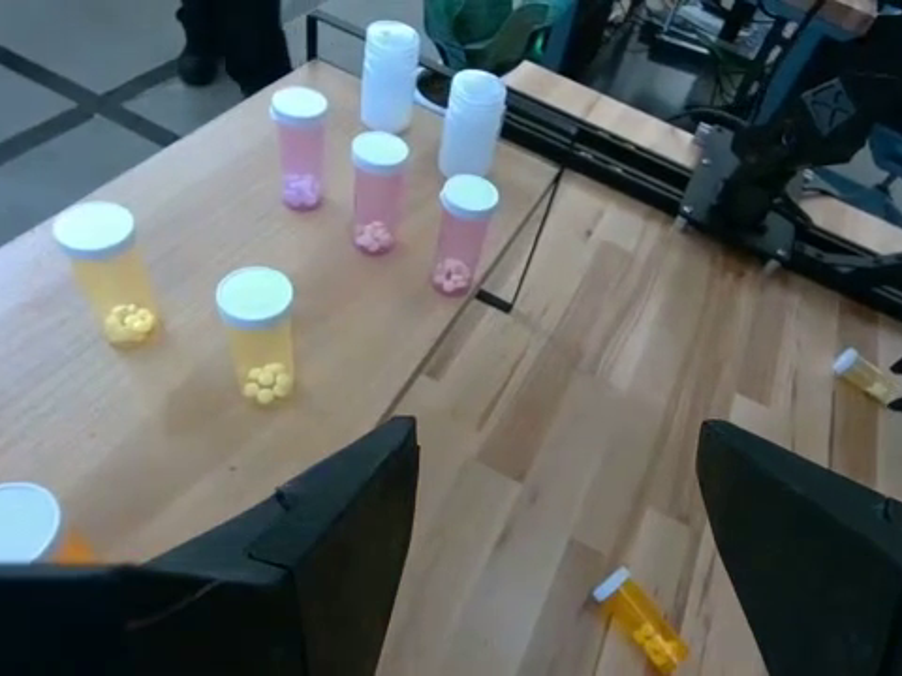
Query: Width across the white cap seen at (254, 293), please. In inches, please. A rough figure will do.
Result: That'd be about 1in.
Query: Distance of the white cap seen at (254, 293) from the lens? In inches, please. A rough figure will do.
Result: The camera is 9in from the white cap seen at (254, 293).
Query: How far does the yellow bottle seen at (621, 598) lie from the point of view of this shot? In inches, please. A rough figure will do.
Result: I'd say 15in.
Query: Can you tell how far the pink medicine bottle seen at (299, 104) is from the camera? In inches, please. A rough figure will do.
Result: Around 12in.
